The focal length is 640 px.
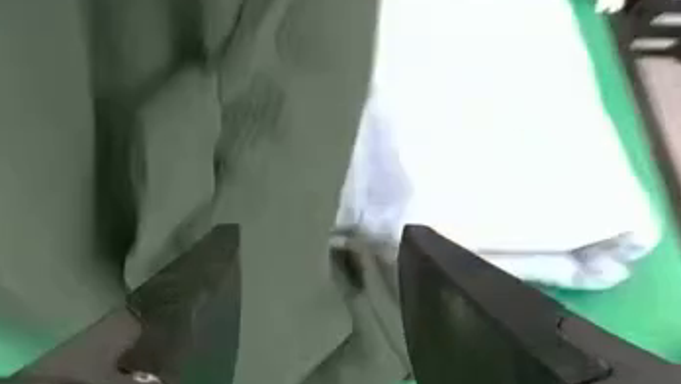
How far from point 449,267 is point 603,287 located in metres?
0.40

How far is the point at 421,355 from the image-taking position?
9.9 centimetres

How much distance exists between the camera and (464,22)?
0.52 meters

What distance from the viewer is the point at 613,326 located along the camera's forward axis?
18.21 inches

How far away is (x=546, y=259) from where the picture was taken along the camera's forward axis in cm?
44.6

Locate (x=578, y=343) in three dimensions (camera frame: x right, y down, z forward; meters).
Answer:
(0.024, 0.015, 0.070)

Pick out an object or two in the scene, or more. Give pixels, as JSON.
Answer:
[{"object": "hanging garment", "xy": [108, 42]}]

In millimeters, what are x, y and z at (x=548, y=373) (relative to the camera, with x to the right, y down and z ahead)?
(19, 17, 65)

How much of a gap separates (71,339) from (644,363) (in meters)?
0.06

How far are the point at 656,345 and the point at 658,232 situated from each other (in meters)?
0.09

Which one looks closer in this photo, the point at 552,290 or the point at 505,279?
the point at 505,279

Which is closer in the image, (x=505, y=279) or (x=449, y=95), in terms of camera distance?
(x=505, y=279)

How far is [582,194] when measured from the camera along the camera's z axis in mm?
452

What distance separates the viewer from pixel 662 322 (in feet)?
1.54

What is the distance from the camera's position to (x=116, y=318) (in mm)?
69

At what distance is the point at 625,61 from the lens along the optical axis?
22.60 inches

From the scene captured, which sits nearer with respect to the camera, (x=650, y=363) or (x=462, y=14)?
(x=650, y=363)

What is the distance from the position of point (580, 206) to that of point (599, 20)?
0.748ft
